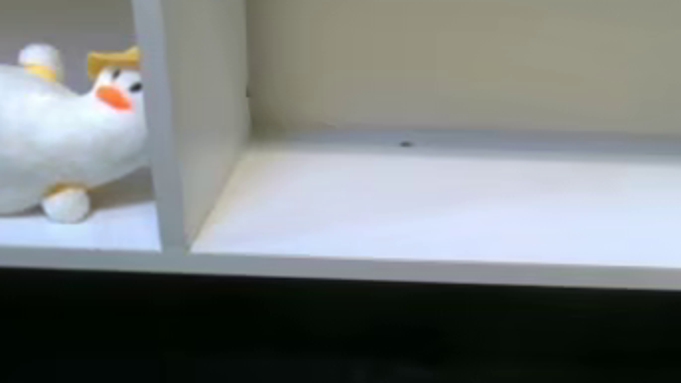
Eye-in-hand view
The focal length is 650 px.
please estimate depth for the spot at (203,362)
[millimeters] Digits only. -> 371
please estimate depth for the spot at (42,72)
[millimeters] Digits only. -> 357
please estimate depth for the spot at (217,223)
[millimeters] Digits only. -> 342
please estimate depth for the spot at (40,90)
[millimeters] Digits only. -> 339
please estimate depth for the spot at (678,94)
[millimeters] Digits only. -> 468
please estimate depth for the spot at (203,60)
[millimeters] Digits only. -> 343
